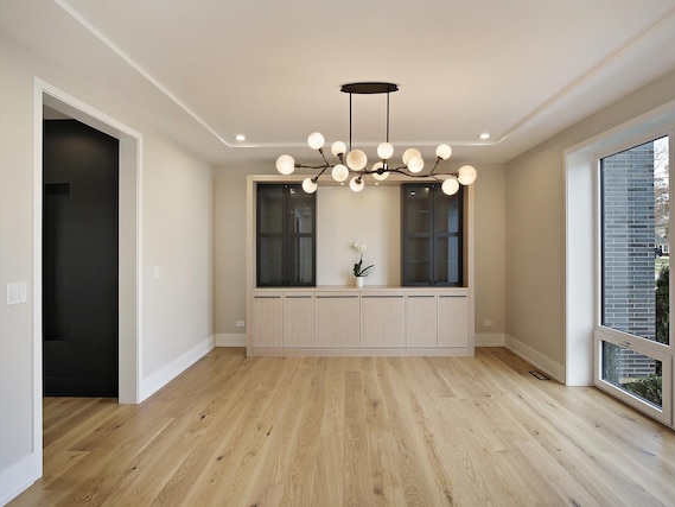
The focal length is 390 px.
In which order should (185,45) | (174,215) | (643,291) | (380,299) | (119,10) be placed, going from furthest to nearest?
1. (380,299)
2. (174,215)
3. (643,291)
4. (185,45)
5. (119,10)

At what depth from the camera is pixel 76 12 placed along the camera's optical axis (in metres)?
2.08

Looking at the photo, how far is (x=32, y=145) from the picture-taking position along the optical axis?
2431 mm

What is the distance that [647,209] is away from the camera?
3331mm

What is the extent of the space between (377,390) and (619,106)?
3.29 metres

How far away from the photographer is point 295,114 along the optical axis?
3.70 m

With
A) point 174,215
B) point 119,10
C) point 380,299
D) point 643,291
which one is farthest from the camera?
point 380,299

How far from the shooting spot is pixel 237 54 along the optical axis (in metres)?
2.56

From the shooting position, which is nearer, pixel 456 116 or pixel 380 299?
pixel 456 116

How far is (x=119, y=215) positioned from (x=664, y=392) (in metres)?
4.81

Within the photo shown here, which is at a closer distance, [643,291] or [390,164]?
[643,291]

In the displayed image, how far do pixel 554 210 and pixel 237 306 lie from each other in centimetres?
424

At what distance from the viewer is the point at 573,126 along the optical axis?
3868mm

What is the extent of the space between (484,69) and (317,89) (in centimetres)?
126

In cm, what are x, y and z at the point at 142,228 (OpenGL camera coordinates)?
(-182, 23, -368)

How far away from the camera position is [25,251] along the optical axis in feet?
7.81

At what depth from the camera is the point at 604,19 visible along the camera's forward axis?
2.15 m

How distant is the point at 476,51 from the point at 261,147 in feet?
9.55

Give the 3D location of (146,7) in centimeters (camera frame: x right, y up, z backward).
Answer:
(-100, 129, -206)

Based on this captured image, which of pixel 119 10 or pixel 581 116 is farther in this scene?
pixel 581 116

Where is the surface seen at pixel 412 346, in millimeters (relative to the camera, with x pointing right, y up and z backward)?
(987, -1221, -5167)

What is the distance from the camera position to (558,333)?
4.18 metres

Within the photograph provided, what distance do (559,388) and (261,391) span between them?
2.97 m
